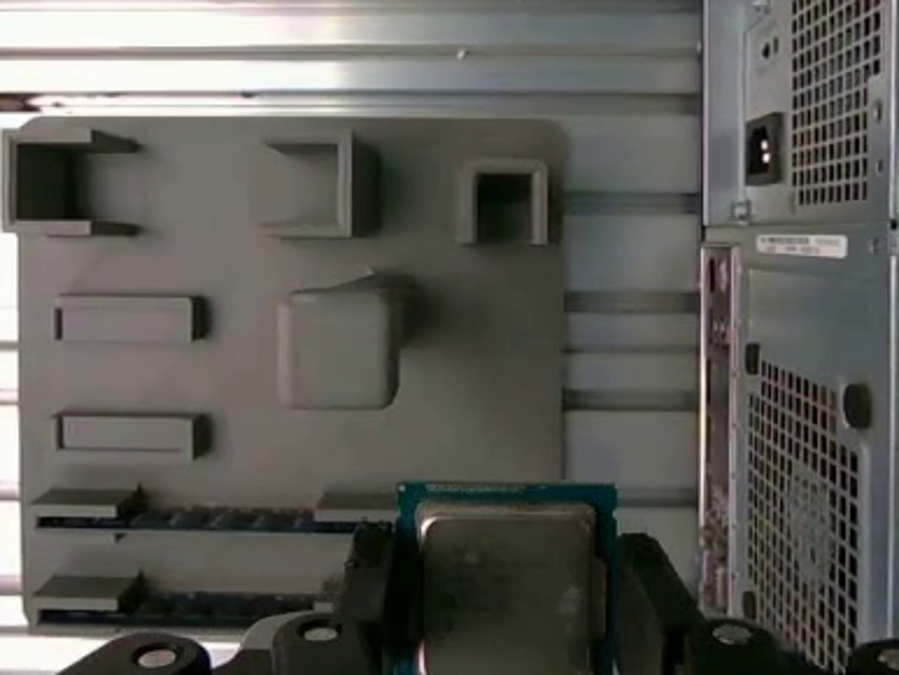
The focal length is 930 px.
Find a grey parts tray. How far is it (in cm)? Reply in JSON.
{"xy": [289, 315], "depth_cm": 22.7}
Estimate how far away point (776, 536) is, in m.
0.27
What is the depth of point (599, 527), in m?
0.16
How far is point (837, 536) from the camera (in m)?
0.23
